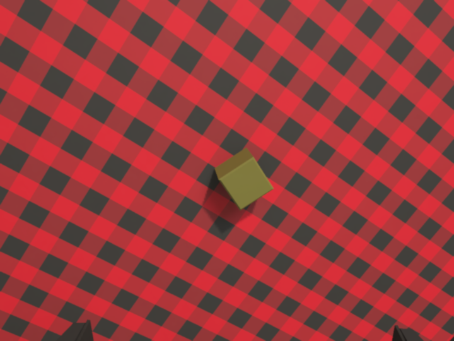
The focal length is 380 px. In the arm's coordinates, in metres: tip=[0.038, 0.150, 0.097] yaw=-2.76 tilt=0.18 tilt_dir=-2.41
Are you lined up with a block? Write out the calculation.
Block: at (243, 179)
Where the gripper would land: (206, 193)
Offset right in the image ≈ 0.018 m
Offset up in the image ≈ 0.016 m
Image right, in the arm's axes = (cos(yaw), sin(yaw)) = (cos(-2.76), sin(-2.76)) = (-0.928, -0.372)
Image up, in the arm's axes = (-sin(yaw), cos(yaw)) = (0.372, -0.928)
Move = offset right × image right + offset up × image up = 0.018 × (-0.928, -0.372) + 0.016 × (0.372, -0.928) = (-0.011, -0.022) m
Goal = tip + move = (0.038, 0.150) + (-0.011, -0.022) = (0.027, 0.128) m
Distance to move = √((-0.011)² + (-0.022)²) = 0.025 m
Lined up (within 0.02 m)? 0.025 ≥ 0.02, so no
